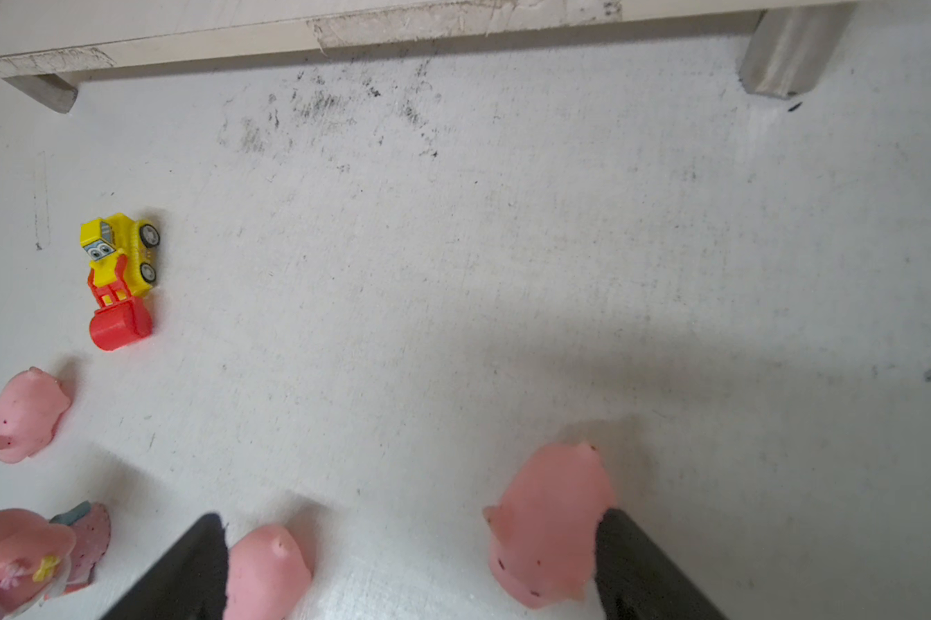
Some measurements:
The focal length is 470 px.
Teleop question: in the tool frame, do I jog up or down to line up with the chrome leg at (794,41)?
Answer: up
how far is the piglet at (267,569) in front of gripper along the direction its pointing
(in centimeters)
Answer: ~4.4 centimeters
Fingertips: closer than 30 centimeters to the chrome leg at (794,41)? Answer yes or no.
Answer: yes
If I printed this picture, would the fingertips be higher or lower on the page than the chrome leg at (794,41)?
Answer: lower
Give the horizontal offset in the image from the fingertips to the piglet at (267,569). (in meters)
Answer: left 0.049 meters
